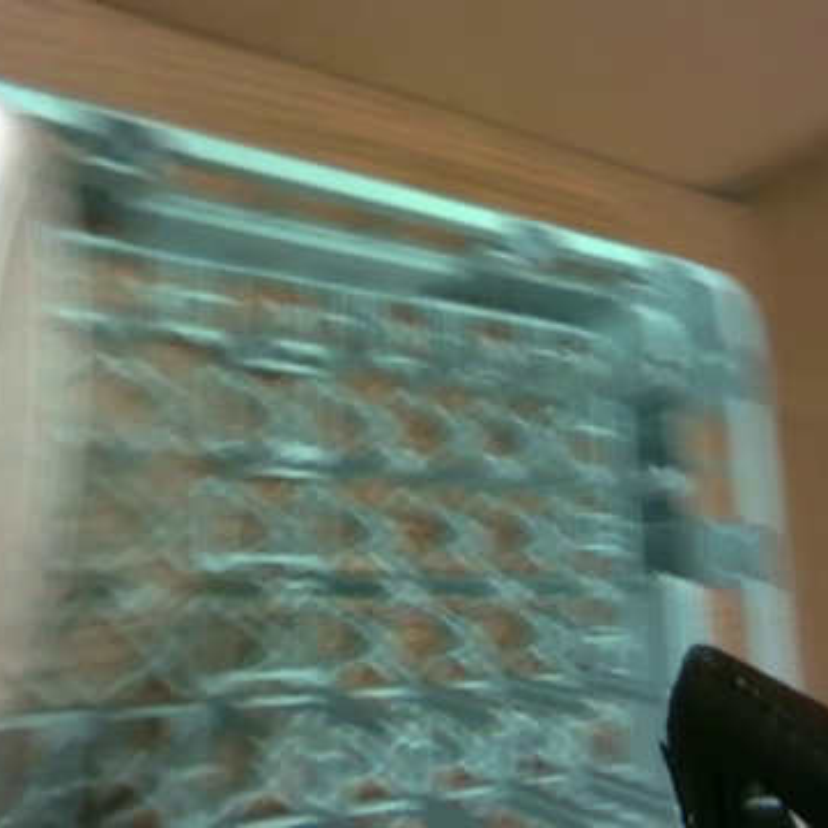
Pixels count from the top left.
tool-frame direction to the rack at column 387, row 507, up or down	down
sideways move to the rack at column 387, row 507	37 millimeters to the right
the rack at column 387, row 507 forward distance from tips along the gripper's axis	253 millimeters
